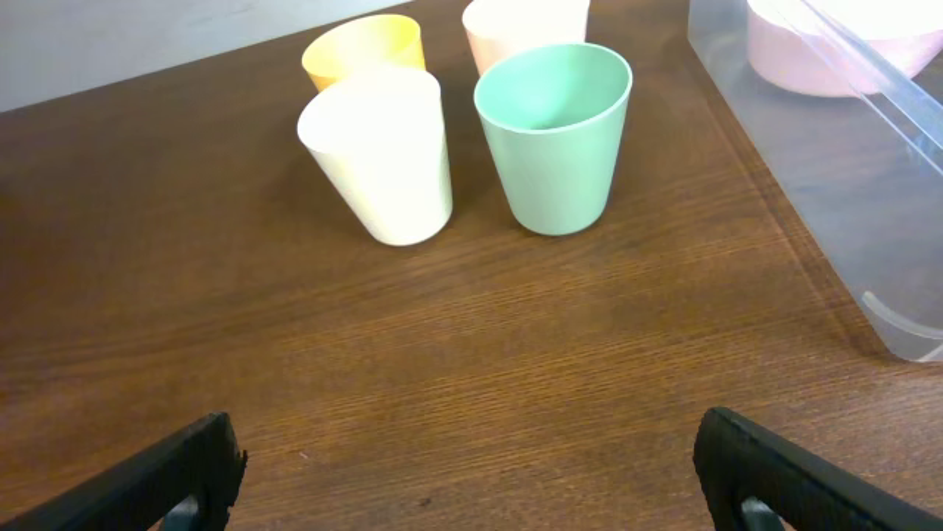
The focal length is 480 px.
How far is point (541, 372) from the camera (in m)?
0.232
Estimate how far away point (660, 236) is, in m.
0.269
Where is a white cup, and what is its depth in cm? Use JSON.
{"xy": [372, 127], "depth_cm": 28.2}
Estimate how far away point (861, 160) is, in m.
0.196
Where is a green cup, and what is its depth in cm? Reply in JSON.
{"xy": [551, 95], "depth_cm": 27.2}
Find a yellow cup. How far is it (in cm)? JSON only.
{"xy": [372, 42], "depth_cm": 32.7}
